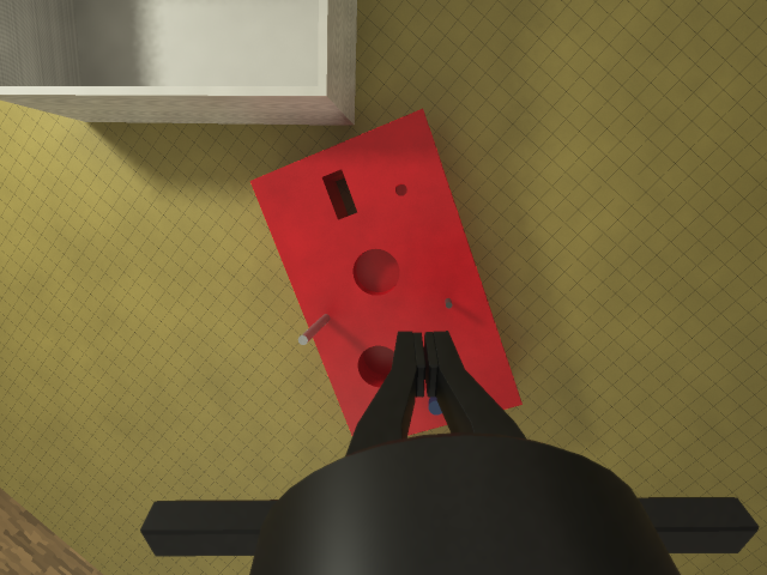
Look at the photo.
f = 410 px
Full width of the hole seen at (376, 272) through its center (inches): 1.3 in
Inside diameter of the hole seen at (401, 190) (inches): 0.3 in
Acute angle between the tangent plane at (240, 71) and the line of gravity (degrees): 90°
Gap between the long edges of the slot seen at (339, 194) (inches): 0.6 in
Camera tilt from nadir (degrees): 13°
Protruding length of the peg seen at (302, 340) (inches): 2.0 in
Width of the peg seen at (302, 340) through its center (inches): 0.2 in
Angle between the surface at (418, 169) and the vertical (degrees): 90°
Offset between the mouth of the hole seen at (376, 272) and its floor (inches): 0.4 in
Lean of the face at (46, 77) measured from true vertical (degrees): 0°
